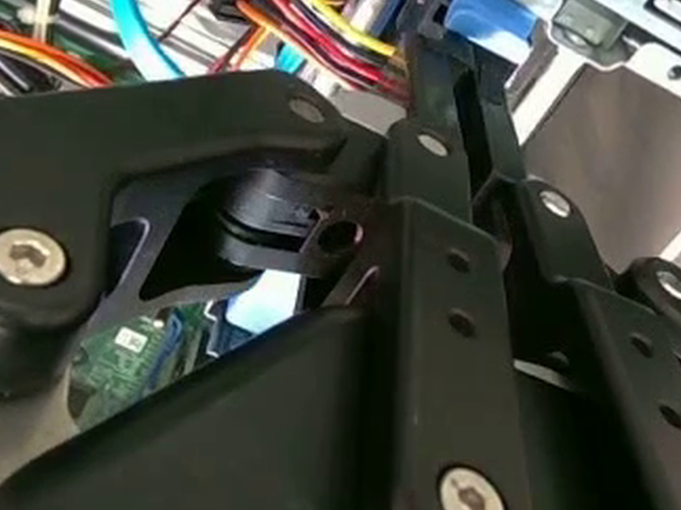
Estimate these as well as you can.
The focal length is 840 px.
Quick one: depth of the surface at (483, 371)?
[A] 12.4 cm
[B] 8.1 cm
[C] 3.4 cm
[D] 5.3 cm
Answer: [B] 8.1 cm
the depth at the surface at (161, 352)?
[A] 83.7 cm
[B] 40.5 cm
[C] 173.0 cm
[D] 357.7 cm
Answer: [B] 40.5 cm
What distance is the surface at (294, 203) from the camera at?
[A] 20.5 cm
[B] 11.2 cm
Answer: [B] 11.2 cm
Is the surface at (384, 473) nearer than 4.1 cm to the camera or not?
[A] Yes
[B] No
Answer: [B] No
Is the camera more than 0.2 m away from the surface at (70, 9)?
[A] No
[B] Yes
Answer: [B] Yes
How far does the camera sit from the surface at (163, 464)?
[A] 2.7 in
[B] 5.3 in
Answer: [A] 2.7 in
